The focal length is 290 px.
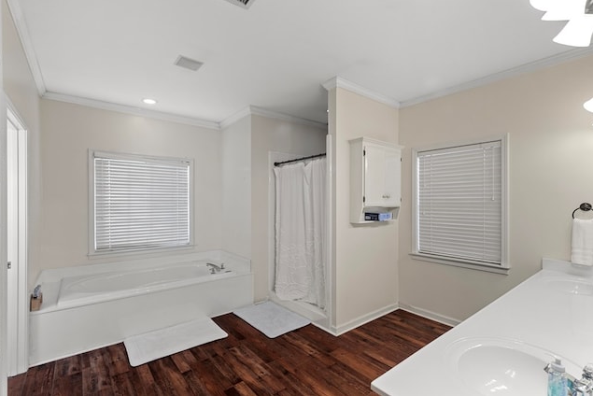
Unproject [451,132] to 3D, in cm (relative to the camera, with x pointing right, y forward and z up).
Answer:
(158, 299, 67)

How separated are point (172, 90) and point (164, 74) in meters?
0.39

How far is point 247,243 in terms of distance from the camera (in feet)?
12.1

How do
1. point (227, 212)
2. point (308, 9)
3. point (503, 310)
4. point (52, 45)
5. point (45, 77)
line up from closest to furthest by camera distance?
1. point (503, 310)
2. point (308, 9)
3. point (52, 45)
4. point (45, 77)
5. point (227, 212)

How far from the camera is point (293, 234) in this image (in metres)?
3.56

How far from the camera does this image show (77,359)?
244 cm

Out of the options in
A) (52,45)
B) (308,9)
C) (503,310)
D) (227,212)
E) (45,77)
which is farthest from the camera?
(227,212)

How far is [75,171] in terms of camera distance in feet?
10.7

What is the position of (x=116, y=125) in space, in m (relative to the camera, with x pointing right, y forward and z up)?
(-2.16, 3.52, 0.87)

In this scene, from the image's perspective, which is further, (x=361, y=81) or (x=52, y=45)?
(x=361, y=81)

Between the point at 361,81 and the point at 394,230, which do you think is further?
the point at 394,230

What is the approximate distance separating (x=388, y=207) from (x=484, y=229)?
915 millimetres

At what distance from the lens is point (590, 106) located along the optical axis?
202cm

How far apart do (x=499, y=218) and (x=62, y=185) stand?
14.6 ft

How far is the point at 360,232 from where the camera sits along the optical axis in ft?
10.0

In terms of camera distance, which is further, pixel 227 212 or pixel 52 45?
pixel 227 212

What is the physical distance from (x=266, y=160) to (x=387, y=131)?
151 cm

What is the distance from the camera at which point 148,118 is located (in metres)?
3.73

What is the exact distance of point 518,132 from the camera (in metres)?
2.56

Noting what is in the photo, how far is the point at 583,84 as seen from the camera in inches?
88.4

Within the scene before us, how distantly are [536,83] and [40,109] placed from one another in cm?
470

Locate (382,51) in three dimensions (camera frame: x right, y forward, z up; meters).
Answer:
(0.67, 2.29, 1.14)

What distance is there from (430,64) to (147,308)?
3.42m
